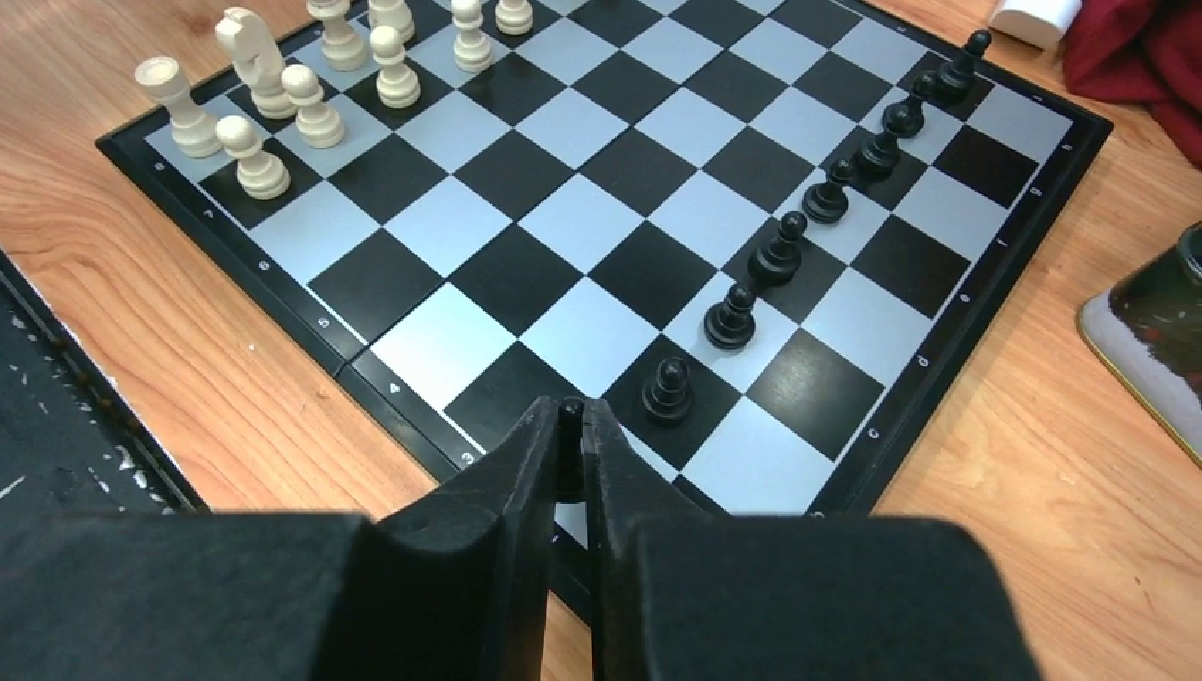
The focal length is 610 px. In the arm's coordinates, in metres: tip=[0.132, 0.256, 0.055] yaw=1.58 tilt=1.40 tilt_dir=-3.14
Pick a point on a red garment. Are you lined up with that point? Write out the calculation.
Red garment: at (1133, 41)
Going straight down, the gripper lands at: (571, 416)
Gap right in the picture ≈ 0.242 m
Gap up in the picture ≈ 0.188 m
Picture right, in the arm's axes = (cos(yaw), sin(yaw)) = (cos(1.58), sin(1.58)) = (-0.009, 1.000)
Picture up, in the arm's axes = (-sin(yaw), cos(yaw)) = (-1.000, -0.009)
Move = gap right · picture right + gap up · picture up = 0.242 · (-0.009, 1.000) + 0.188 · (-1.000, -0.009) = (-0.190, 0.240) m
Target = tip + move = (0.132, 0.256) + (-0.190, 0.240) = (-0.058, 0.496) m
Length of the move = √((-0.190)² + 0.240²) = 0.306 m
Lined up (within 0.02 m)? 0.306 ≥ 0.02, so no
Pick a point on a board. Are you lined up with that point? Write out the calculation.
Board: at (493, 254)
Going straight down, the gripper lands at: (571, 416)
Gap right in the picture ≈ -0.027 m
Gap up in the picture ≈ 0.068 m
Picture right, in the arm's axes = (cos(yaw), sin(yaw)) = (cos(1.58), sin(1.58)) = (-0.009, 1.000)
Picture up, in the arm's axes = (-sin(yaw), cos(yaw)) = (-1.000, -0.009)
Move = gap right · picture right + gap up · picture up = -0.027 · (-0.009, 1.000) + 0.068 · (-1.000, -0.009) = (-0.068, -0.028) m
Target = tip + move = (0.132, 0.256) + (-0.068, -0.028) = (0.064, 0.228) m
Length of the move = √((-0.068)² + (-0.028)²) = 0.074 m
Lined up (within 0.02 m)? 0.074 ≥ 0.02, so no
